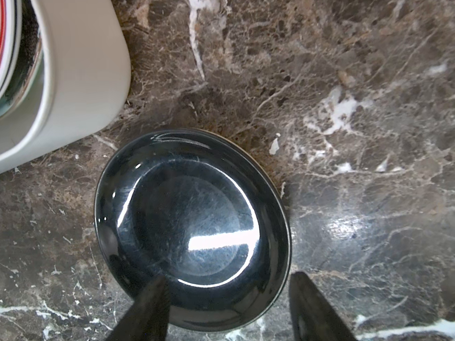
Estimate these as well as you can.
Which way should I jog the tool to line it up with the black plate located at column 191, row 232, left or right?
Left.

Which direction and how far sideways to align the fingertips with the plastic bin located at column 85, row 55?
Left 0.073m.

Still short of the black plate located at column 191, row 232 after the jaws advance 0.06m straight ahead? (Y/N)
Y.

Going by the picture from the wrist, should the gripper shift up or shift down to point at the plastic bin located at column 85, row 55?
Up.

